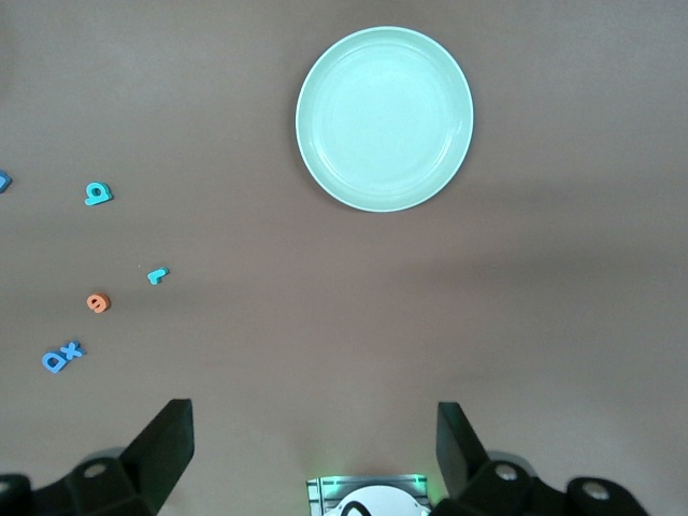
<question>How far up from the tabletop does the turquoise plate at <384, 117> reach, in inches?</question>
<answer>Its top is 0.8 in up.</answer>
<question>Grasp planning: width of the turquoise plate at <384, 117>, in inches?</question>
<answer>Roughly 7.8 in.</answer>
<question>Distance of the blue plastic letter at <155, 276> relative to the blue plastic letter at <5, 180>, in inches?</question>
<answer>It comes to 8.2 in.</answer>
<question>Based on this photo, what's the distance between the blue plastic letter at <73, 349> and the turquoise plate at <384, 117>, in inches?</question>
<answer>Roughly 21.0 in.</answer>
